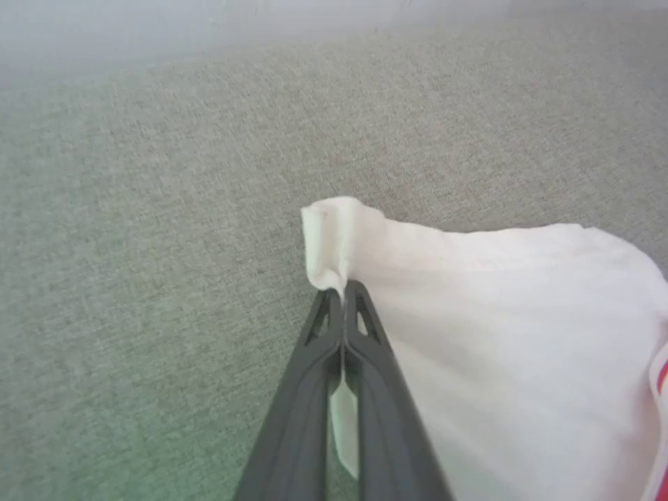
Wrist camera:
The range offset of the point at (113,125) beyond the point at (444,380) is 33 mm.
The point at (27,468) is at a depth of 94 mm.
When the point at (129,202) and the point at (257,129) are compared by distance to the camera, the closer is the point at (129,202).
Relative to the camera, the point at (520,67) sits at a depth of 205 mm.
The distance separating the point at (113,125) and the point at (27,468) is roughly 123 mm.
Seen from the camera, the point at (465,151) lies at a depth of 163 mm.
